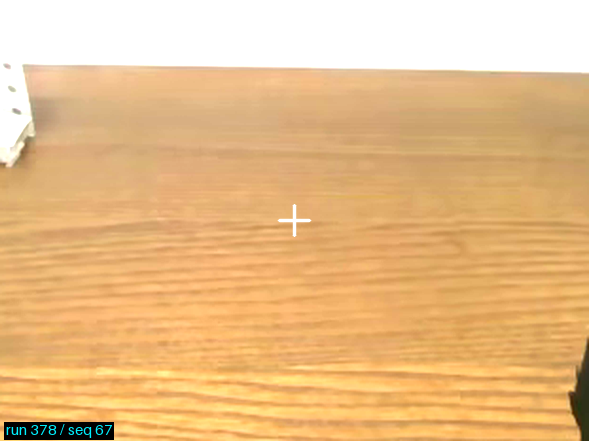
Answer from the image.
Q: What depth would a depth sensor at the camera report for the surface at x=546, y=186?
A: 47.2 cm
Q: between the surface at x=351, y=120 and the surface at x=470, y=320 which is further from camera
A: the surface at x=351, y=120
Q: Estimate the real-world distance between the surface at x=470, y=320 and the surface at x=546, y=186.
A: 16.9 cm
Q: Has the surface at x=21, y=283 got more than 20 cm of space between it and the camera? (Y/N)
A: Y
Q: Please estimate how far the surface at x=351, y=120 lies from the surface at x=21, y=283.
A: 30.6 cm
